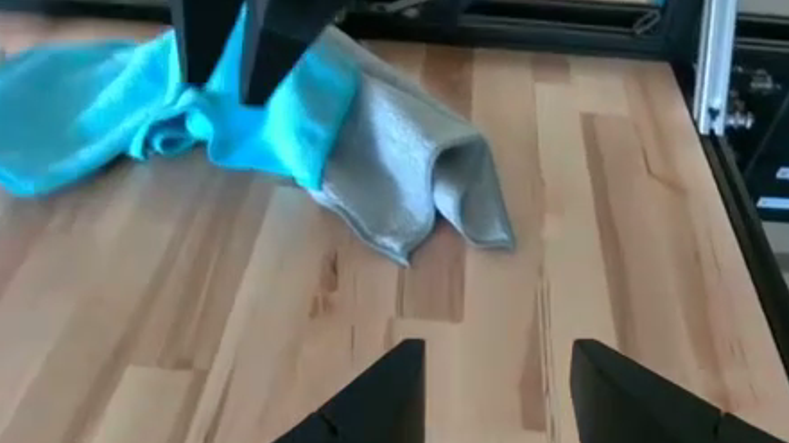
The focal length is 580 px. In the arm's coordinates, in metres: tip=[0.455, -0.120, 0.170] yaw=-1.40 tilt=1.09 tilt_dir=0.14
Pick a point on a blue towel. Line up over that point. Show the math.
Blue towel: pixel (81, 103)
Spot straight below the gripper: below the image
Offset right in the image ≈ -0.268 m
Offset up in the image ≈ 0.300 m
Image right, in the arm's axes = (cos(yaw), sin(yaw)) = (cos(-1.40), sin(-1.40)) = (0.170, -0.985)
Image up, in the arm's axes = (-sin(yaw), cos(yaw)) = (0.985, 0.170)
Move = offset right · image right + offset up · image up = -0.268 · (0.170, -0.985) + 0.300 · (0.985, 0.170) = (0.250, 0.315) m
New position = tip + move = (0.455, -0.120) + (0.250, 0.315) = (0.705, 0.195) m
Length of the move = √(0.250² + 0.315²) = 0.402 m
Already lined up (within 0.02 m)? 0.402 ≥ 0.02, so no
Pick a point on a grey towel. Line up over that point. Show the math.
Grey towel: pixel (407, 173)
Spot straight below the gripper: below the image
Offset right in the image ≈ -0.032 m
Offset up in the image ≈ 0.242 m
Image right, in the arm's axes = (cos(yaw), sin(yaw)) = (cos(-1.40), sin(-1.40)) = (0.170, -0.985)
Image up, in the arm's axes = (-sin(yaw), cos(yaw)) = (0.985, 0.170)
Move = offset right · image right + offset up · image up = -0.032 · (0.170, -0.985) + 0.242 · (0.985, 0.170) = (0.233, 0.073) m
New position = tip + move = (0.455, -0.120) + (0.233, 0.073) = (0.688, -0.047) m
Length of the move = √(0.233² + 0.073²) = 0.244 m
Already lined up (within 0.02 m)? 0.244 ≥ 0.02, so no
